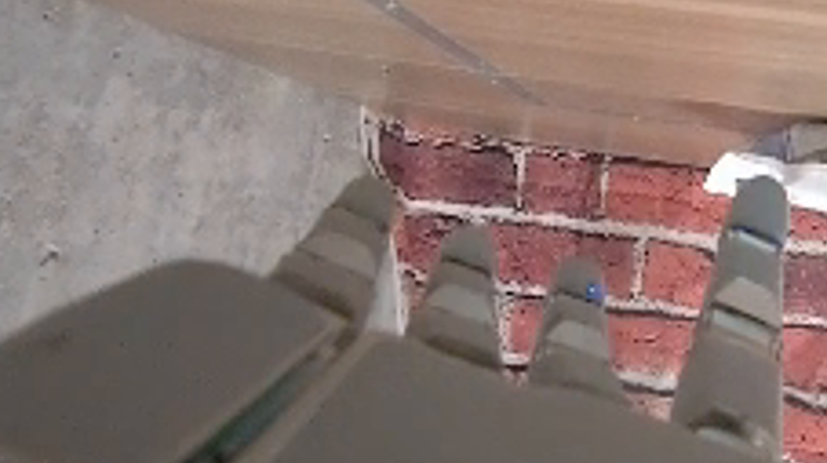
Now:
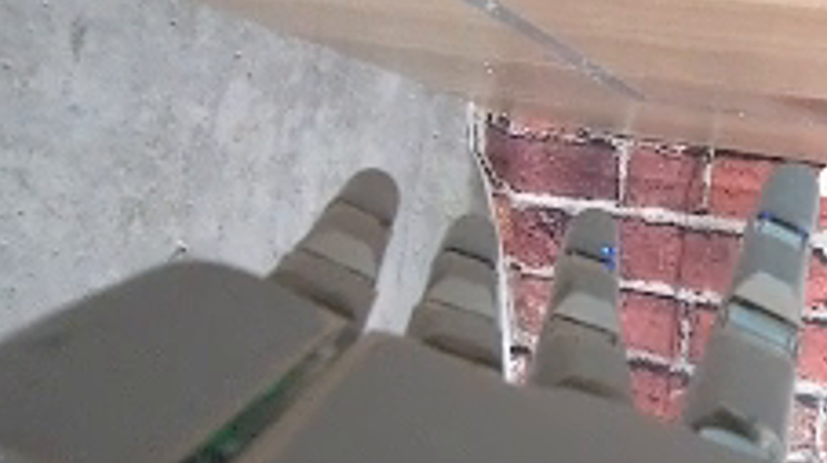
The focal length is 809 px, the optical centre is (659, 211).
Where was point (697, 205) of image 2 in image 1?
[594, 211]
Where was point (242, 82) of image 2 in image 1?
[121, 80]
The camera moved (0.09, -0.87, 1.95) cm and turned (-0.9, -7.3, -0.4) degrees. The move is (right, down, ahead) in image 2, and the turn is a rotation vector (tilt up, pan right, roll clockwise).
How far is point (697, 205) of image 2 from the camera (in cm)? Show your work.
In image 1: (594, 211)
Lens distortion: small
With the camera's turn undone = (594, 211) rotated by (0.9, 7.3, 0.4) degrees = (697, 198)
Shift in y = 198 - 205 = -7 px, too small to triangulate
Estimated depth: about 83.5 cm
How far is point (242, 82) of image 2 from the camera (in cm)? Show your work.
In image 1: (121, 80)
Lens distortion: small, but non-square pixels can throw off triangulation
Estimated depth: about 50.6 cm
